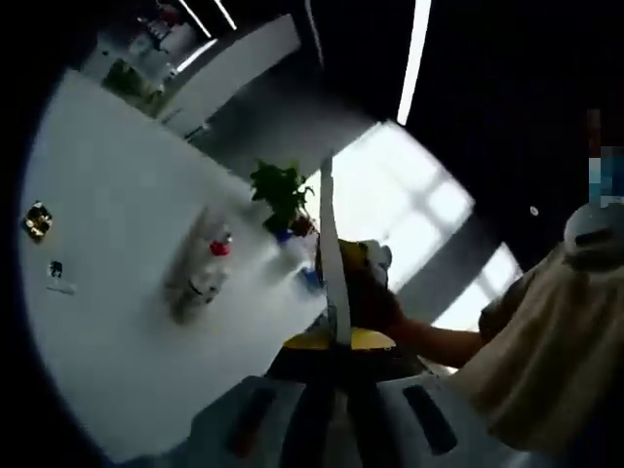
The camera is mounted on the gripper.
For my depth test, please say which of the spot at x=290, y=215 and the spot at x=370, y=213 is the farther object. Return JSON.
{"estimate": "spot at x=370, y=213"}
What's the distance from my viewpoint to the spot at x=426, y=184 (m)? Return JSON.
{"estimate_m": 2.42}
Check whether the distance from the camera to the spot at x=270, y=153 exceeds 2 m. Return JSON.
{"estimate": true}
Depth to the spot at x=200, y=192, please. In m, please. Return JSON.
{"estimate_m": 0.67}
